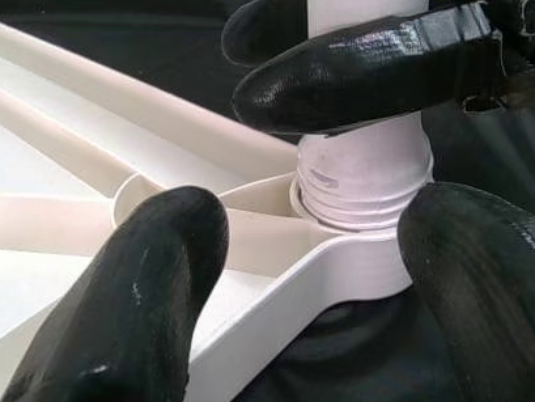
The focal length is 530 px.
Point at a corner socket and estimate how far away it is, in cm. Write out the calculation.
Location: (364, 195)
Opposite edges: (291, 194), (432, 164)
Size in the image = √((432 - 291)² + (194 - 164)²) = 144 px
Real size ≈ 5.0 cm
Depth = focal length × real size / size in the image = 530 × 5.0 / 144 = 18.4 cm
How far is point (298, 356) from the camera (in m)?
0.181
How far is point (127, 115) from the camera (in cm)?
29.3
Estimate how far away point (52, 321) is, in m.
0.065
